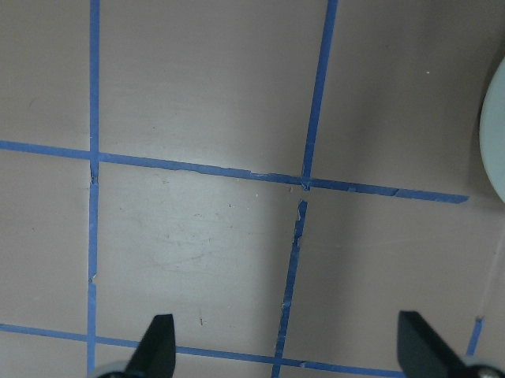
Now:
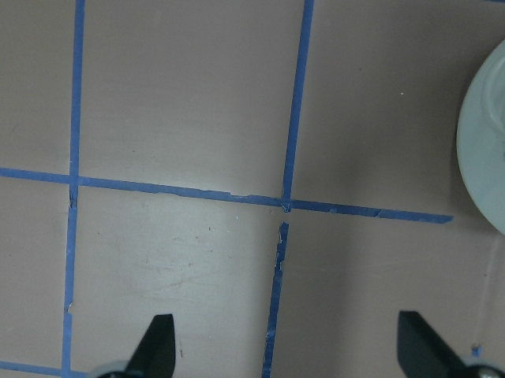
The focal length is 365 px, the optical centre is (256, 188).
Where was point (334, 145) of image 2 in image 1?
[356, 124]
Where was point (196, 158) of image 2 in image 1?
[217, 136]
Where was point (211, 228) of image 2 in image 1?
[231, 205]
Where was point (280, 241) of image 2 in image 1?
[298, 218]
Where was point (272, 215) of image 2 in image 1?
[291, 193]
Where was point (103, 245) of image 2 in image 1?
[125, 220]
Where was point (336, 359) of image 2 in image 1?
[348, 328]
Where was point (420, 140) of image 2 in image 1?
[443, 121]
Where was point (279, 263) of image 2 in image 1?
[297, 239]
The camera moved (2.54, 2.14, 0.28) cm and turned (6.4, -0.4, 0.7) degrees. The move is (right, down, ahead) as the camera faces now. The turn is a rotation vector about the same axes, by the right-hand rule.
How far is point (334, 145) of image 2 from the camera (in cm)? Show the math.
In image 1: (356, 124)
Lens distortion: small
Without the rotation = (356, 124) rotated by (-6.4, 0.4, -0.7) degrees = (357, 164)
Shift in x = 357 - 334 = 23 px
Pixels from centre = 357 - 256 = 101 px
Depth = (focal length * move right - pixels from centre * move ahead) / shift = (365 * 2.54 - 101 * 0.28) / 23 = (927.1 - 28.28) / 23 = 898.82 / 23 = 39.1 cm
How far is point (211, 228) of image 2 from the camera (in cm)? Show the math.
In image 1: (231, 205)
Lens distortion: small
Without the rotation = (231, 205) rotated by (-6.4, 0.4, -0.7) degrees = (234, 247)
Shift in x = 234 - 211 = 23 px
Pixels from centre = 234 - 256 = -22 px
Depth = (focal length * move right - pixels from centre * move ahead) / shift = (365 * 2.54 - (-22) * 0.28) / 23 = (927.1 - (-6.16)) / 23 = 933.26 / 23 = 40.6 cm
